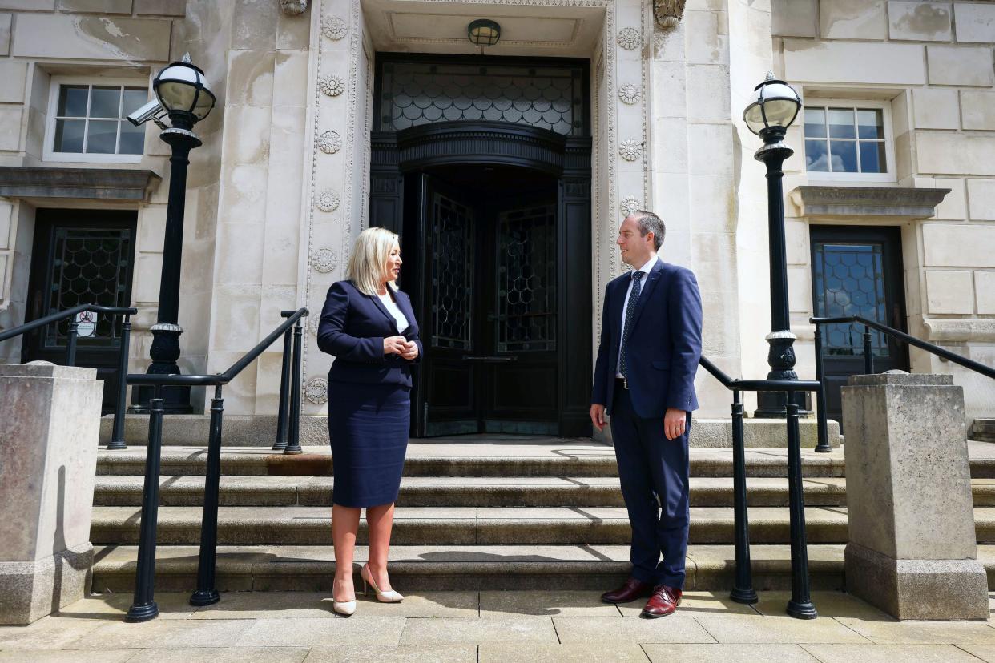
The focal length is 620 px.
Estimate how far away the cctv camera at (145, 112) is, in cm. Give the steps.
Edges: (132, 124), (162, 106)
Actual size ~ 36.5 cm
Size in the image = sqrt((162 - 132)**2 + (124 - 106)**2) = 35 px
Distance from the camera = focal length * actual size / size in the image = 620 * 36.5 / 35 = 646.6 cm
